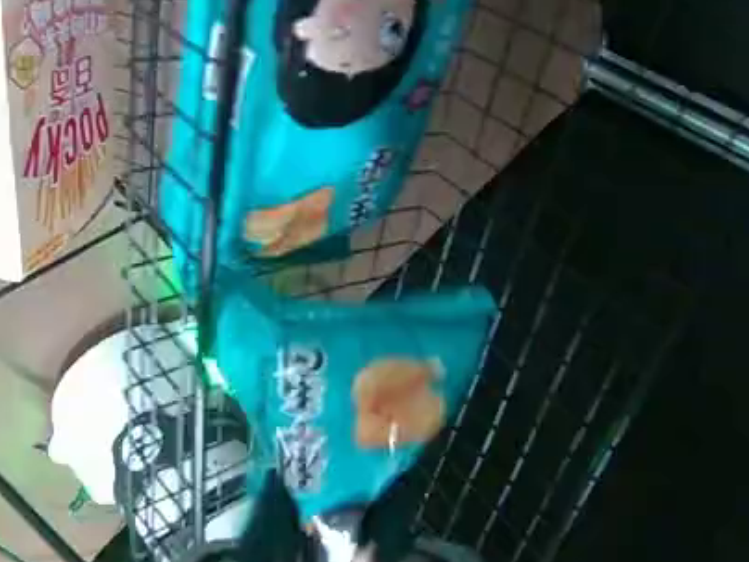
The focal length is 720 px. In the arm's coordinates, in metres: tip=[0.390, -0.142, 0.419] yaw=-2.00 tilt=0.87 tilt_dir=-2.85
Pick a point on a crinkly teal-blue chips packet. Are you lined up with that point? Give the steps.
Crinkly teal-blue chips packet: pixel (353, 407)
Where the gripper would land, going straight down: (28, 107)
Gap right in the picture ~ 0.003 m
Gap up in the picture ~ 0.034 m (as if seen from straight overhead; perspective puts the point's pixel below the landing spot)
Picture right, in the arm's axes = (cos(yaw), sin(yaw)) = (cos(-2.00), sin(-2.00)) = (-0.416, -0.909)
Picture up, in the arm's axes = (-sin(yaw), cos(yaw)) = (0.909, -0.416)
Move = gap right * picture right + gap up * picture up = 0.003 * (-0.416, -0.909) + 0.034 * (0.909, -0.416) = (0.030, -0.017) m
New position = tip + move = (0.390, -0.142) + (0.030, -0.017) = (0.420, -0.159) m
Length of the move = sqrt(0.030**2 + (-0.017)**2) = 0.034 m
Lined up (within 0.02 m)? 0.034 >= 0.02, so no
